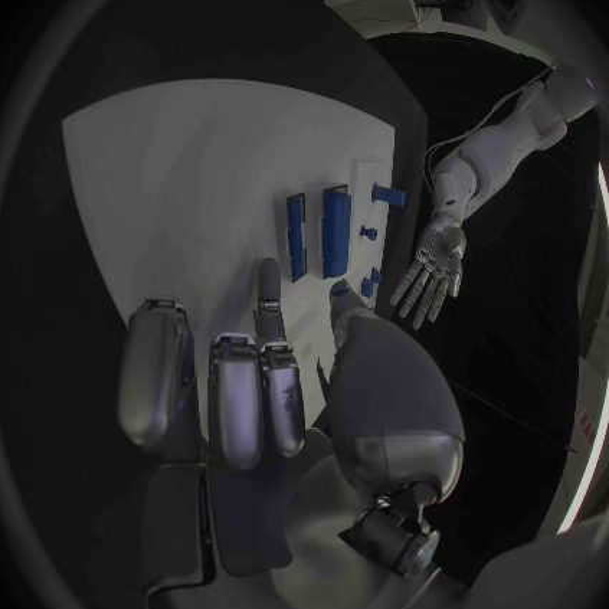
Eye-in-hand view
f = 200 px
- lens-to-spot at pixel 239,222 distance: 12.6 centimeters
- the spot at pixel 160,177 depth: 7.8 centimeters
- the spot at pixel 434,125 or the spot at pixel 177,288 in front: the spot at pixel 177,288
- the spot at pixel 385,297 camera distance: 51.5 centimeters
